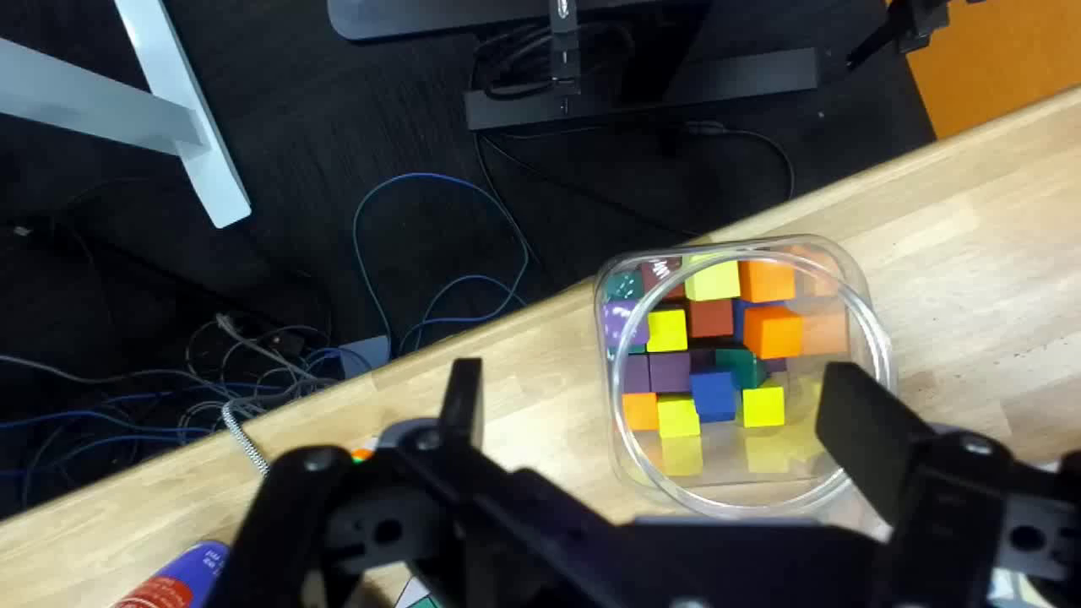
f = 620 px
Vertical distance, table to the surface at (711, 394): 2.7 inches
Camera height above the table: 17.8 inches
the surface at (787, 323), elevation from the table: 2.9 inches
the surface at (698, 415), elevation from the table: 2.3 inches
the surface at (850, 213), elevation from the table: 0.0 inches
